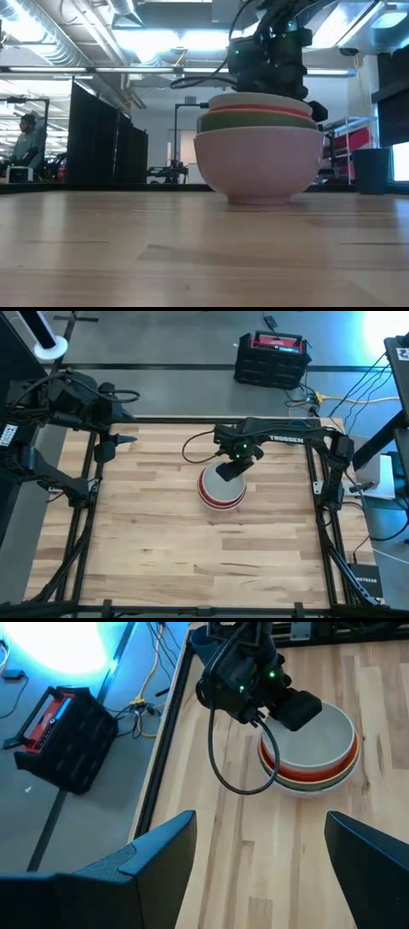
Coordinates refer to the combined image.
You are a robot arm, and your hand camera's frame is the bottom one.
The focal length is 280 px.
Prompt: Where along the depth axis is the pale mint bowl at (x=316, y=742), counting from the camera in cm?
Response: Its depth is about 48.0 cm.

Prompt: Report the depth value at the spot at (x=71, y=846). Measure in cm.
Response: The camera is 167.6 cm from the spot at (x=71, y=846).

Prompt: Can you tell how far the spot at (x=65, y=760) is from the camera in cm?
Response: Somewhere near 160.3 cm.

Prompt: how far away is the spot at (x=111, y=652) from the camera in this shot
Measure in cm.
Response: Around 242.0 cm.

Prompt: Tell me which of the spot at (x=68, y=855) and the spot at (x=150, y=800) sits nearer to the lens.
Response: the spot at (x=150, y=800)

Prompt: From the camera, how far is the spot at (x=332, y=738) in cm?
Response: That's 47.2 cm.

